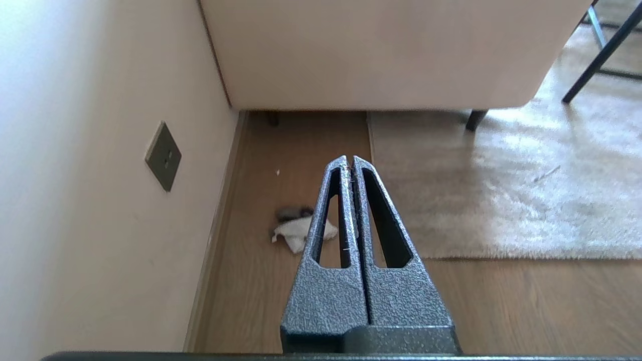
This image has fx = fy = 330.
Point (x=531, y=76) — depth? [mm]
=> approximately 832 millimeters
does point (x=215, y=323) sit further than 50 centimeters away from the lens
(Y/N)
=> Y
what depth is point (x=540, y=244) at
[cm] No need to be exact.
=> approximately 82 centimeters
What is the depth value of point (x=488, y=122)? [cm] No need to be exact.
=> approximately 109 centimeters
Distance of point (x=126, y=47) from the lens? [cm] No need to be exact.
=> approximately 43 centimeters
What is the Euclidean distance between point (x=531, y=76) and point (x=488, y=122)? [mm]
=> approximately 269 millimeters
